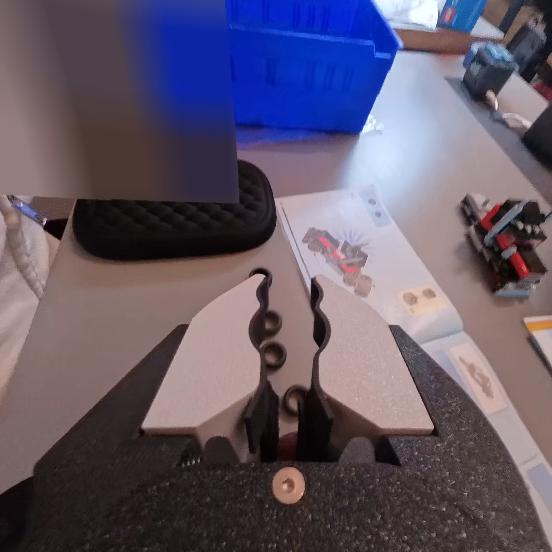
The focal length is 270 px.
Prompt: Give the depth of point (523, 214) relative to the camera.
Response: ~25.0 centimetres.

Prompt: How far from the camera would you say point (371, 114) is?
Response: ~43.9 centimetres.

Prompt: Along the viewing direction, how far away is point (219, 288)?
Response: ~24.7 centimetres.

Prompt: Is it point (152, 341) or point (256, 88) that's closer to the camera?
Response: Point (152, 341).

